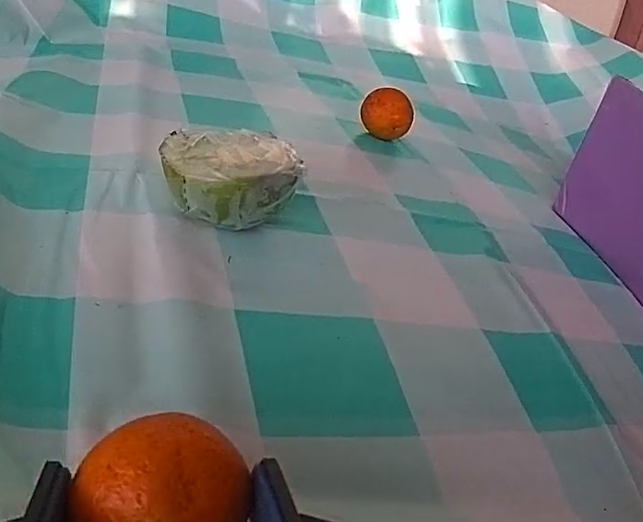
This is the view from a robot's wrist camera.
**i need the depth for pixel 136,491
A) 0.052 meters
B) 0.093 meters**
B

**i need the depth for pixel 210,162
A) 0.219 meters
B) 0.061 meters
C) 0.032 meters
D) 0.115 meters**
A

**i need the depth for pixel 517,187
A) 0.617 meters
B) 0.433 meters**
B

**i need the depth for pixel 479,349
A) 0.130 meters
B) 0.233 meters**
B

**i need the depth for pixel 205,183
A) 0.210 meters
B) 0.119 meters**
A

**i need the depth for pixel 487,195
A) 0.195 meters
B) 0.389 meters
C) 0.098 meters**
B

